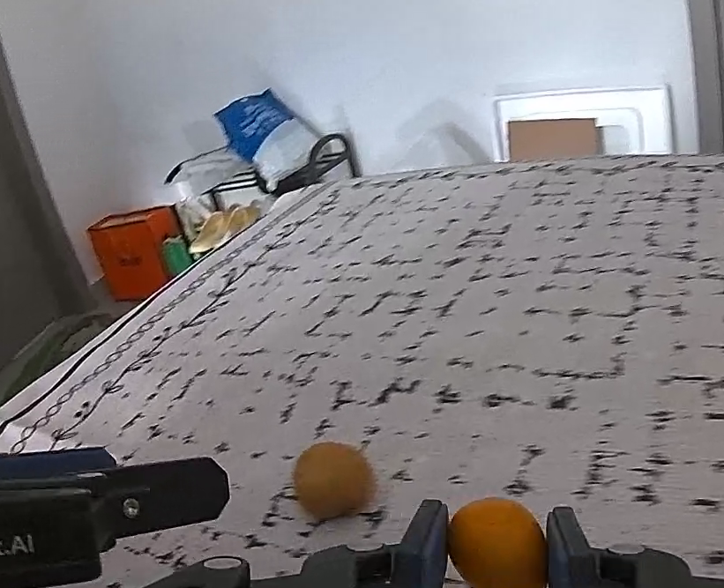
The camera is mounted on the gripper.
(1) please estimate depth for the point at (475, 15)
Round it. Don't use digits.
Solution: One hundred sixty-three centimetres.
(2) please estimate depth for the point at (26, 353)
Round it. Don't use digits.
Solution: Two hundred forty-nine centimetres.
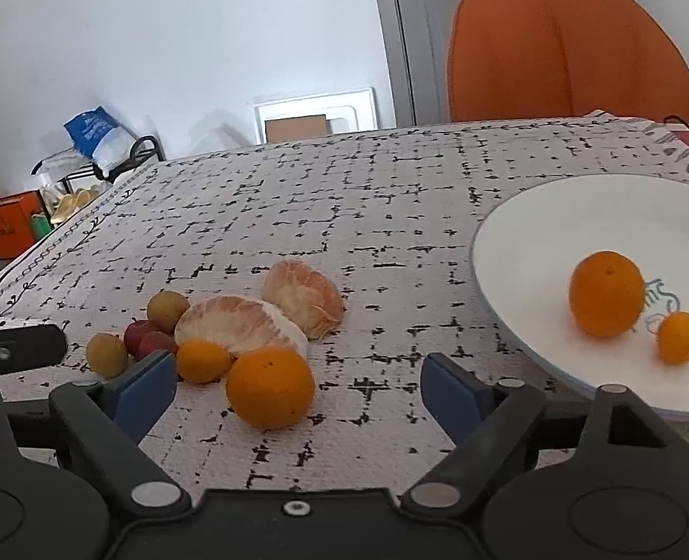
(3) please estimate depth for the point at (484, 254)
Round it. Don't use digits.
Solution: Twenty-four centimetres.
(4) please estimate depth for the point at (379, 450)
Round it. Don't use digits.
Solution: Nineteen centimetres.
